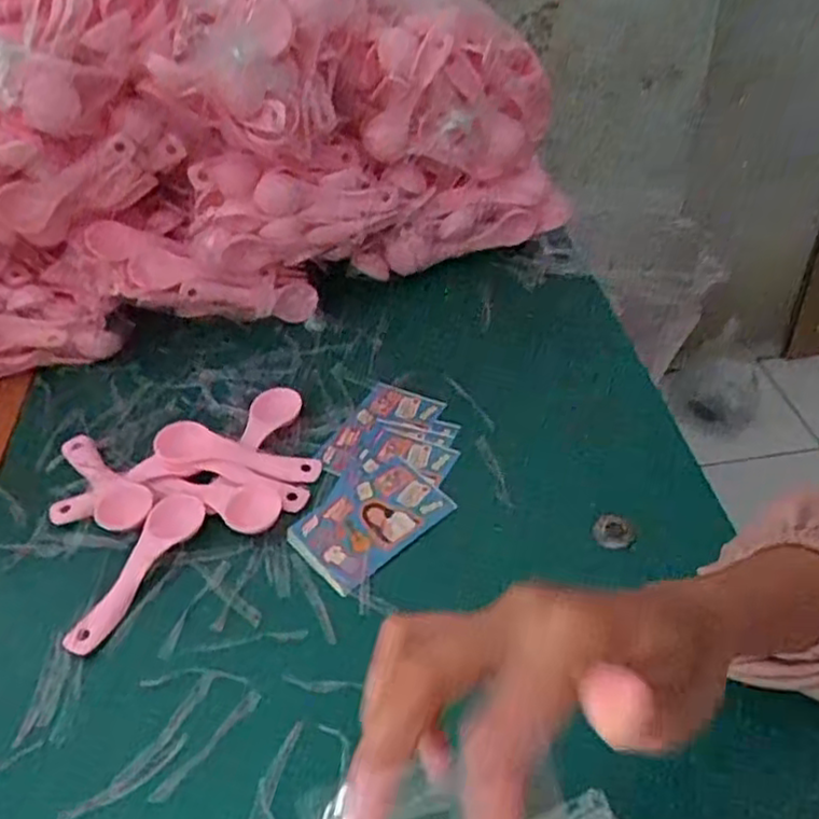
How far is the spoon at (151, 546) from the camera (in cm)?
45.7
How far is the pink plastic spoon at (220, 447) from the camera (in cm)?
51.2
